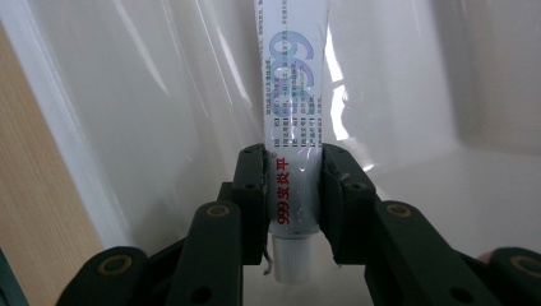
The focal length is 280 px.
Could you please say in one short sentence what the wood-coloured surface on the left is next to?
It is next to the glossy white container.
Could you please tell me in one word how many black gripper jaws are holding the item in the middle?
Two
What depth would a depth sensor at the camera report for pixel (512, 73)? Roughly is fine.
Approx. 0.17m
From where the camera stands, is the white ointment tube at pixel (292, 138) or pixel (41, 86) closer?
The white ointment tube at pixel (292, 138)
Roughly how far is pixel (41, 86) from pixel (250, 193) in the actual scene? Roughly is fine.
Approx. 0.19m
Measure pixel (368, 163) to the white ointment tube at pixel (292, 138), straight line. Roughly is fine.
Approx. 0.11m
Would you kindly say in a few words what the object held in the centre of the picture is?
A white ointment tube
